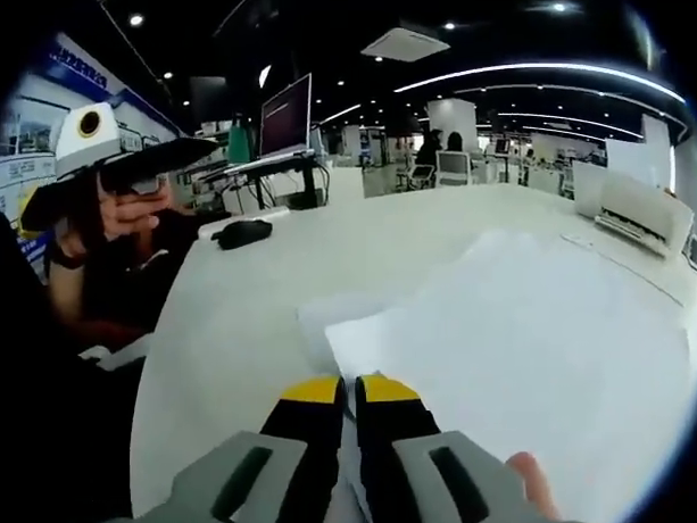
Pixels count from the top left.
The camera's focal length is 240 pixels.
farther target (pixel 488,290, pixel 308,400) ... Pixel 488,290
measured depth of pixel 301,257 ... 0.300 meters
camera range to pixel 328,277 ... 0.243 meters
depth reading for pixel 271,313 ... 0.196 meters
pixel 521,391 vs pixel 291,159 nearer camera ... Pixel 521,391
